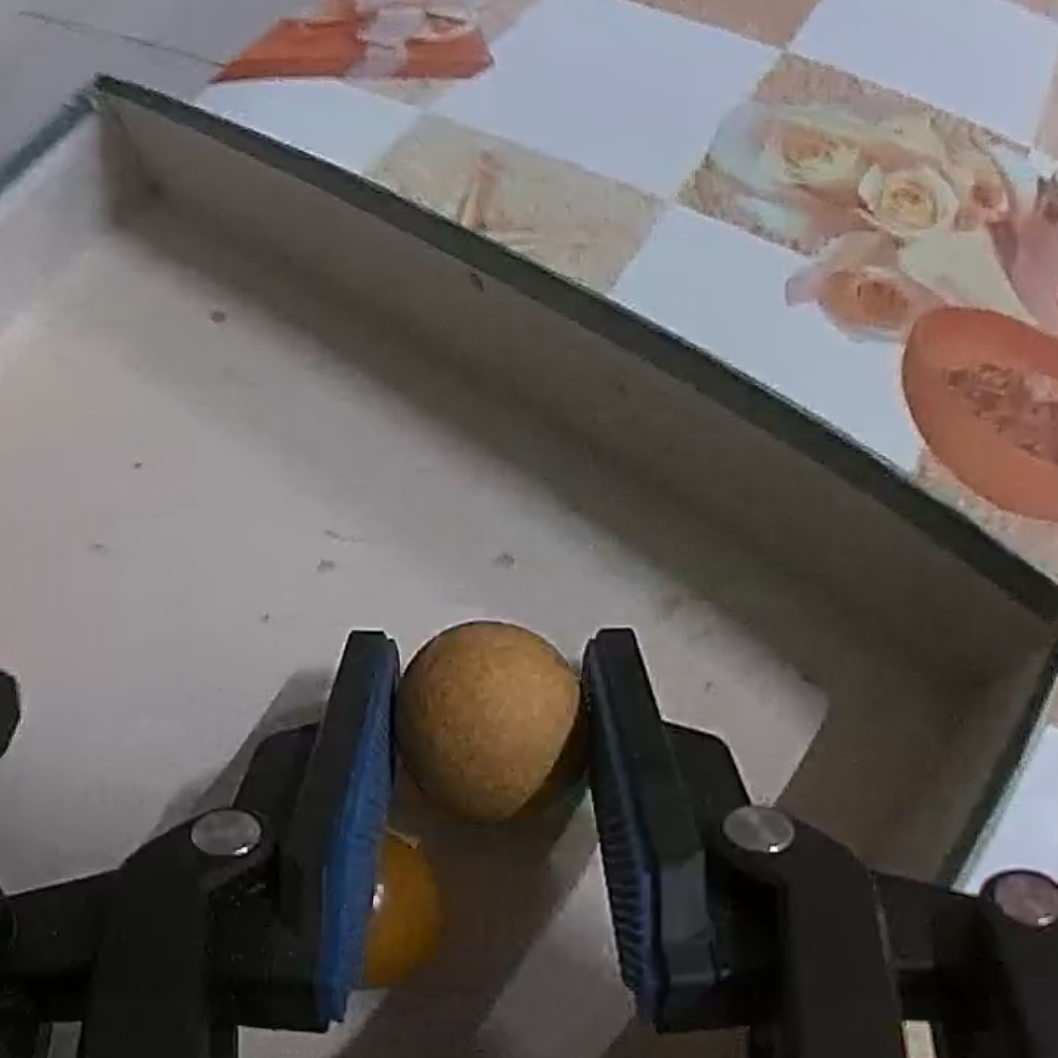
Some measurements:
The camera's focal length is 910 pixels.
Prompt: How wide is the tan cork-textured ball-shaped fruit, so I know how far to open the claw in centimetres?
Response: About 2.2 cm

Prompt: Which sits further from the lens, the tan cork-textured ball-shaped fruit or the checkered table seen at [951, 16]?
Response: The checkered table

